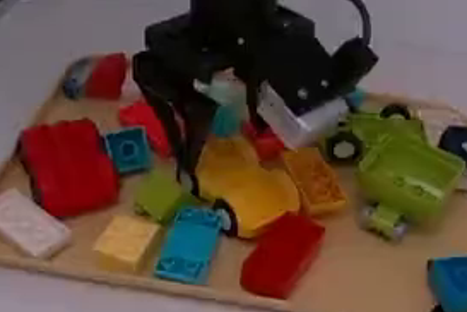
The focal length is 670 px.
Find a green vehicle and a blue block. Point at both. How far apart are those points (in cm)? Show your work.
Green vehicle: at (409, 177), depth ≈ 49.7 cm
Blue block: at (190, 244), depth ≈ 45.1 cm
Difference across the image ≈ 16.5 cm
Depth difference = 49.7 − 45.1 = 4.6 cm
Straight-line distance = √(difference across the image² + depth difference²) = √(16.5² + 4.6²) = 17.1 cm
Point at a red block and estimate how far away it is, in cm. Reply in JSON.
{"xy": [281, 254], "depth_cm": 44.7}
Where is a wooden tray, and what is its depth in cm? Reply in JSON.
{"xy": [366, 306], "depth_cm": 44.8}
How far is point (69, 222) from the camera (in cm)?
48.3
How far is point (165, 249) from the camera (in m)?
0.45
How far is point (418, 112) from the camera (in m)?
0.62
